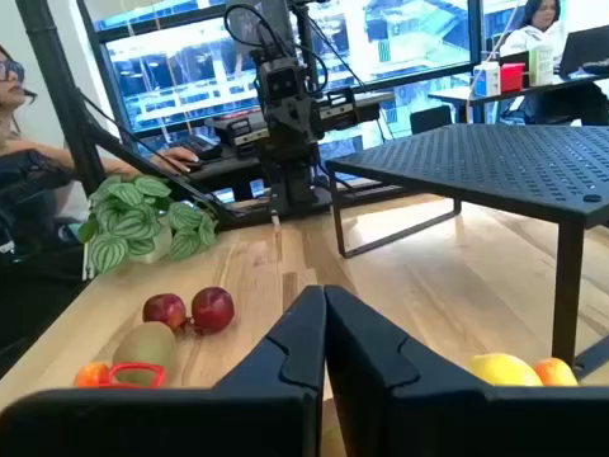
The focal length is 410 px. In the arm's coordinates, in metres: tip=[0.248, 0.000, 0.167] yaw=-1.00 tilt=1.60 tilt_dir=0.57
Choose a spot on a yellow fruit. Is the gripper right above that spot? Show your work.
Yellow fruit: at (556, 375)
Going straight down, the gripper lands: below the picture
Gap right in the picture ≈ 0.137 m
Gap up in the picture ≈ 0.132 m
Picture right, in the arm's axes = (cos(yaw), sin(yaw)) = (cos(-1.00), sin(-1.00)) = (0.540, -0.841)
Picture up, in the arm's axes = (-sin(yaw), cos(yaw)) = (0.841, 0.540)
Move = gap right × picture right + gap up × picture up = 0.137 × (0.540, -0.841) + 0.132 × (0.841, 0.540) = (0.185, -0.044) m
New position = tip + move = (0.248, 0.000) + (0.185, -0.044) = (0.433, -0.044) m
Distance to move = √(0.185² + (-0.044)²) = 0.190 m
Lined up (within 0.02 m)? 0.190 ≥ 0.02, so no
